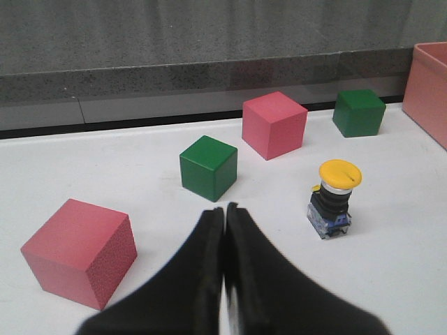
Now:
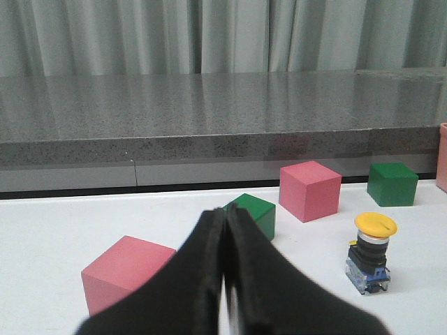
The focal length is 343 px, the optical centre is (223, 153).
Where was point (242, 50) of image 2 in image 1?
out of view
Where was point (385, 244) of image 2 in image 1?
[348, 194]
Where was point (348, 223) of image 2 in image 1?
[312, 160]
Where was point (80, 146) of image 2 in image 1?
[8, 83]
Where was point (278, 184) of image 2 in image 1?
[240, 117]
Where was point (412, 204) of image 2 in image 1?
[377, 133]
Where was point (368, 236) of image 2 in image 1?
[332, 187]
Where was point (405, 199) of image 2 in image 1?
[370, 129]
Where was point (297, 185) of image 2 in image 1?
[260, 123]
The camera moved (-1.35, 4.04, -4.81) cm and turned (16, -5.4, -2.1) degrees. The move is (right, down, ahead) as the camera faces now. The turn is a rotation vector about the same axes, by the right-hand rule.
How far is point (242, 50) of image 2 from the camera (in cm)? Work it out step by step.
In image 1: out of view, so can't triangulate
Estimated depth ≈ 106.3 cm
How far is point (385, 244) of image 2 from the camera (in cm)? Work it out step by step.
In image 1: (348, 194)
Lens distortion: small
Corrected for the turn = (348, 194) rotated by (-16, 5.4, 2.1) degrees = (395, 307)
Disparity in y = 307 − 244 = 63 px
Pixels from centre = 307 − 153 = 154 px
Depth = (focal length × move down − pixels from centre × move ahead) / disparity = (343 × 4.04 − 154 × (-4.81)) / 63 = (1385.72 − (-740.74)) / 63 = 2126.46 / 63 = 33.8 cm
